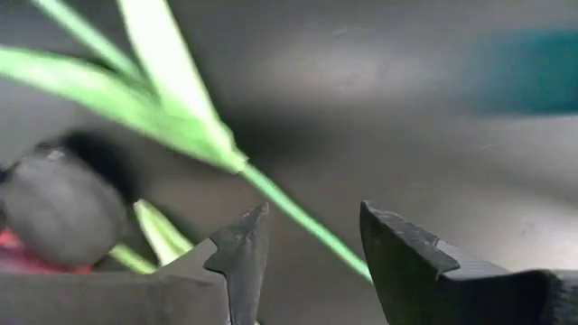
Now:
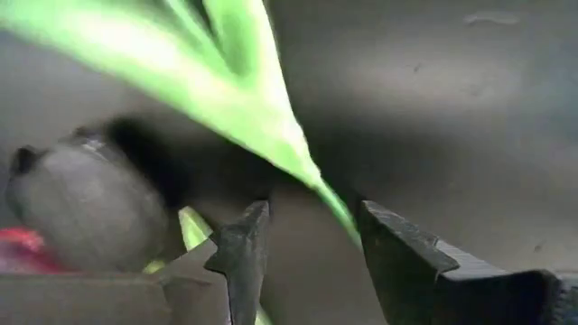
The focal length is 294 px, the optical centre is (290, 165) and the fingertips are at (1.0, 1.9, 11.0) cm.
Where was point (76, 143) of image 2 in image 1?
[39, 156]
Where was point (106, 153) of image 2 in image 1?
[66, 161]
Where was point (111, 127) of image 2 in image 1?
[66, 139]
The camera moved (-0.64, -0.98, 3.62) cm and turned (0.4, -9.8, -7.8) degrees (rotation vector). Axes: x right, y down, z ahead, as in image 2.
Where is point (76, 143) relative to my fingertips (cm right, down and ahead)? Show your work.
Match in image 1: (39, 156)
Lens distortion: small
Corrected for the turn = (39, 156) rotated by (-0.4, 9.8, 7.8) degrees = (118, 132)
Shift in x = 118 - 76 = 42 px
Pixels from centre = 118 - 290 = -172 px
Depth = (focal length * move right - pixels from centre * move ahead) / shift = (294 * (-0.64) - (-172) * 3.62) / 42 = (-188.16 - (-622.64)) / 42 = 434.48 / 42 = 10.3 cm
Right of the camera = (x - centre x) * depth / focal length = (76 - 290) * 10.3 / 294 = -7.5 cm
Down from the camera = (y - centre y) * depth / focal length = (143 - 165) * 10.3 / 294 = -0.8 cm
From the fingertips = (right, down, depth) - fingertips = (-7.5, -0.8, 10.3) - (1.0, 1.9, 11.0) = (-8.5, -2.7, -0.7) cm
Between the fingers? no
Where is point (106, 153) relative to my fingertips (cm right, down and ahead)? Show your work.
Match in image 1: (66, 161)
Lens distortion: small
Corrected for the turn = (66, 161) rotated by (-0.4, 9.8, 7.8) degrees = (139, 139)
Shift in x = 139 - 106 = 33 px
Pixels from centre = 139 - 290 = -151 px
Depth = (focal length * move right - pixels from centre * move ahead) / shift = (294 * (-0.64) - (-151) * 3.62) / 33 = (-188.16 - (-546.62)) / 33 = 358.46 / 33 = 10.9 cm
Right of the camera = (x - centre x) * depth / focal length = (106 - 290) * 10.9 / 294 = -6.8 cm
Down from the camera = (y - centre y) * depth / focal length = (153 - 165) * 10.9 / 294 = -0.4 cm
From the fingertips = (right, down, depth) - fingertips = (-6.8, -0.4, 10.9) - (1.0, 1.9, 11.0) = (-7.8, -2.3, -0.1) cm
Between the fingers? no
